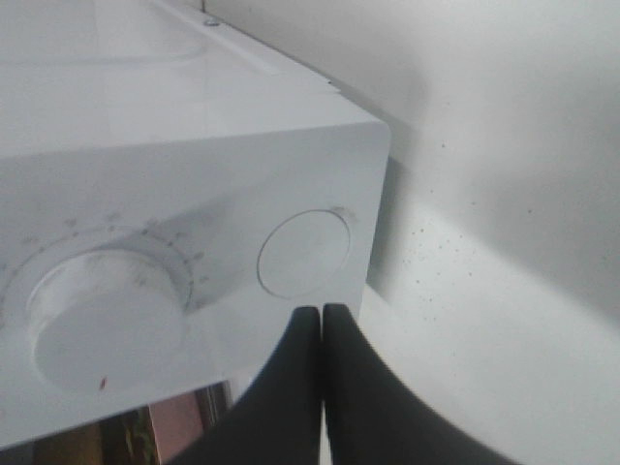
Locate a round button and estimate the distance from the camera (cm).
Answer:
(305, 254), 16.1 cm

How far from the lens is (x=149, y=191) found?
125mm

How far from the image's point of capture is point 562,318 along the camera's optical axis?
5.23 inches

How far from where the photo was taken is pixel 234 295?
0.15 meters

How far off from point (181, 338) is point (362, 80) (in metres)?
0.12

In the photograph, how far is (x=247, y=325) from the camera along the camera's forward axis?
0.539 ft

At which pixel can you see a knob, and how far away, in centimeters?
(102,314), 11.7 centimeters

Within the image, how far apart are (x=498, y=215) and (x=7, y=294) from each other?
13.5 centimetres

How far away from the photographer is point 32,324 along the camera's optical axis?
0.385 feet

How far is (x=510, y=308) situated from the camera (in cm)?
14.8

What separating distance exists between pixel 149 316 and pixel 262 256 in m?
0.04

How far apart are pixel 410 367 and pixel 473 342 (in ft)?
0.13

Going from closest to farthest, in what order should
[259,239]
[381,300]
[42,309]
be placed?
1. [42,309]
2. [259,239]
3. [381,300]

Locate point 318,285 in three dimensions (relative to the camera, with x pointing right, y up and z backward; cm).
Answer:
(0.3, -2.5, -17.2)

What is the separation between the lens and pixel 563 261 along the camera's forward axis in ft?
0.43

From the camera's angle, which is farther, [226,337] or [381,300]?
[381,300]

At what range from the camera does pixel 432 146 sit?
16.6 cm

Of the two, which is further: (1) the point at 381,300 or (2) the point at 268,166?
(1) the point at 381,300

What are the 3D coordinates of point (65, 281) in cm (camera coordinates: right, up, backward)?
(-5.9, -1.6, -11.8)
